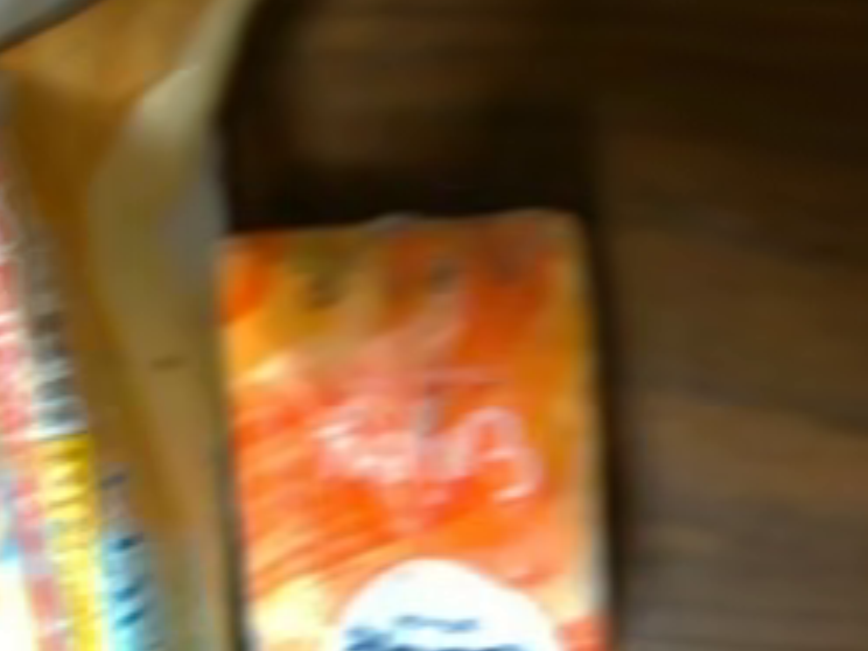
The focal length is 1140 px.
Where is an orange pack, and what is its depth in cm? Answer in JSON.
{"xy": [404, 323], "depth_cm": 15.6}
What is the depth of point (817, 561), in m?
0.18
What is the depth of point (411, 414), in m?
0.16
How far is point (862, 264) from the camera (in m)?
0.17
